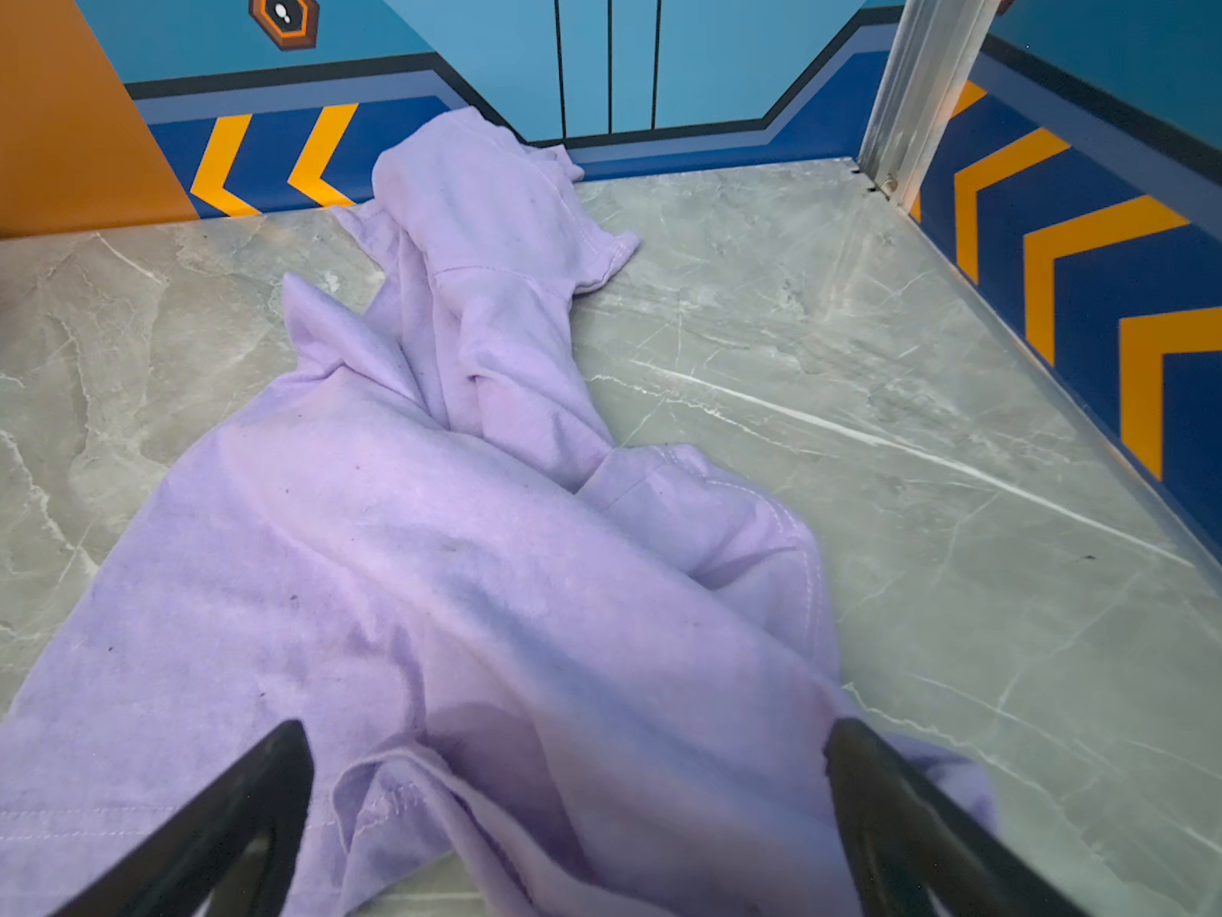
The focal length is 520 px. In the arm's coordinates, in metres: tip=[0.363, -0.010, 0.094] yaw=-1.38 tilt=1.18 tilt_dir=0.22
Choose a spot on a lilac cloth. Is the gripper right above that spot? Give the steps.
Lilac cloth: at (531, 615)
Where the gripper would land: (581, 816)
Gap right in the picture ≈ -0.012 m
Gap up in the picture ≈ 0.043 m
Picture right, in the arm's axes = (cos(yaw), sin(yaw)) = (cos(-1.38), sin(-1.38)) = (0.190, -0.982)
Picture up, in the arm's axes = (-sin(yaw), cos(yaw)) = (0.982, 0.190)
Move = gap right × picture right + gap up × picture up = -0.012 × (0.190, -0.982) + 0.043 × (0.982, 0.190) = (0.040, 0.020) m
Target = tip + move = (0.363, -0.010) + (0.040, 0.020) = (0.403, 0.010) m
Distance to move = √(0.040² + 0.020²) = 0.045 m
Lined up (within 0.02 m)? 0.045 ≥ 0.02, so no
